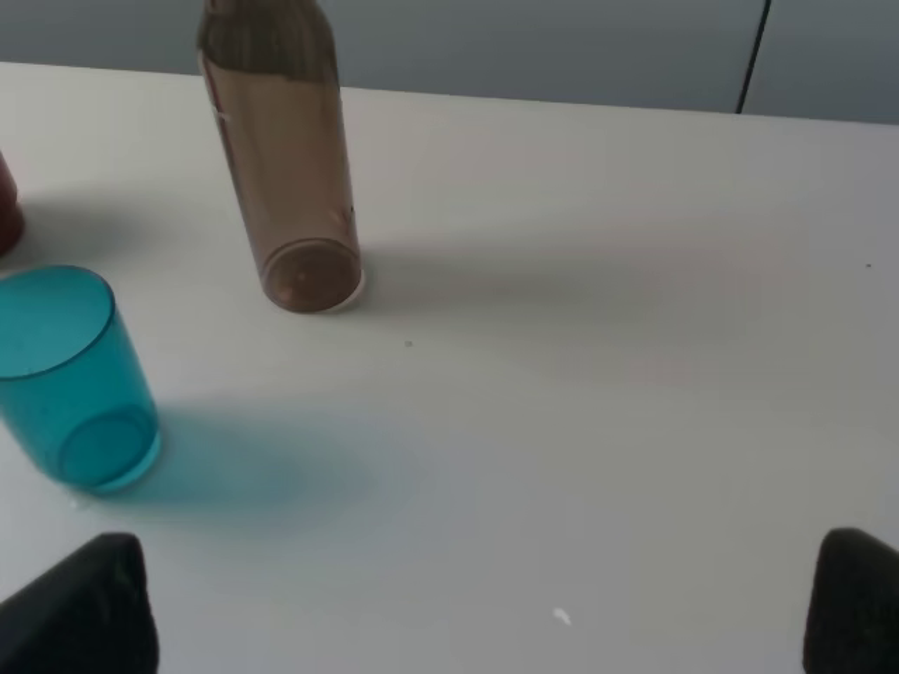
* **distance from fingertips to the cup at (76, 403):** 0.308 m
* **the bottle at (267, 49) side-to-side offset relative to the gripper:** 0.076 m to the left
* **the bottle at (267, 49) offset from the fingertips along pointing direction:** 0.312 m
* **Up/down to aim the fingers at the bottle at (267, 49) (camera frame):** up
